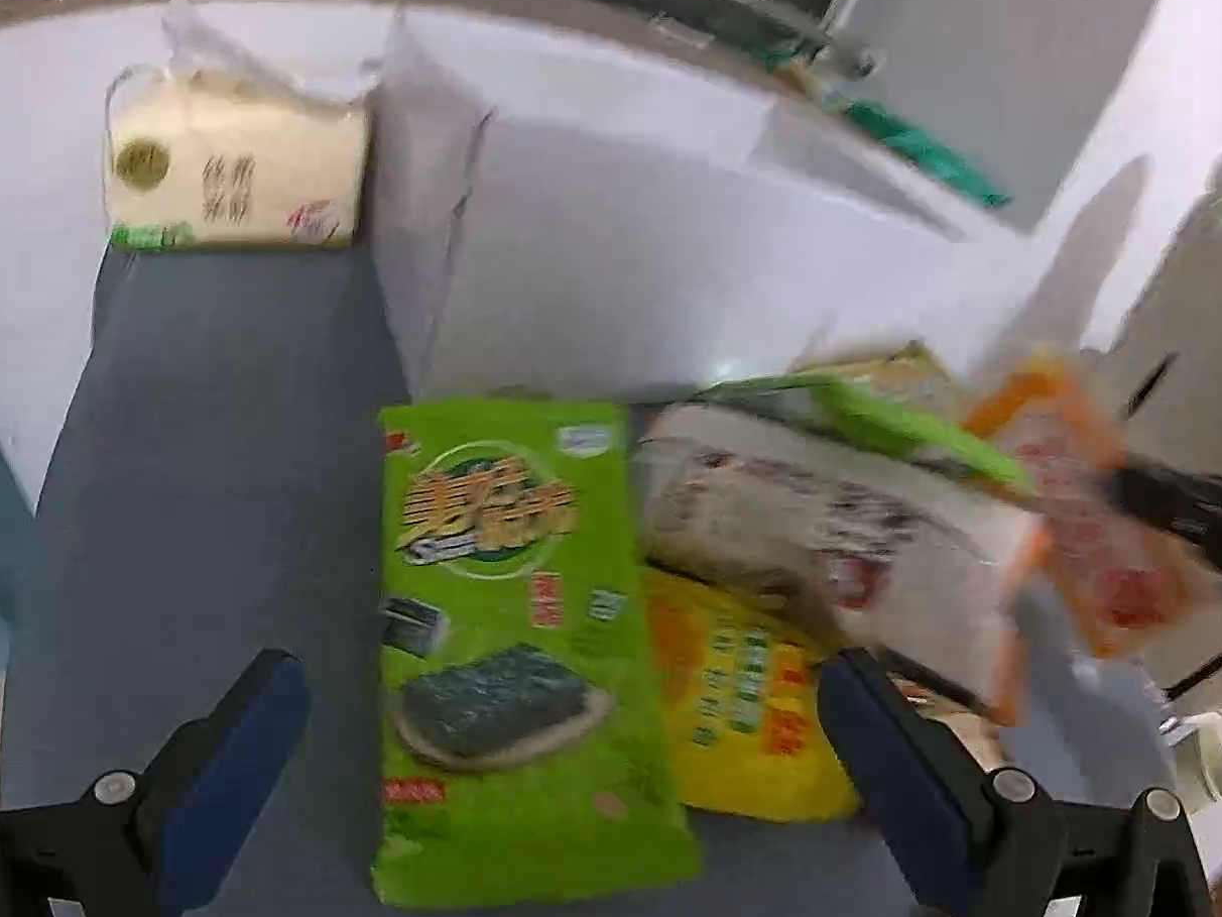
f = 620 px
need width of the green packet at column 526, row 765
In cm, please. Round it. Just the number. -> 7
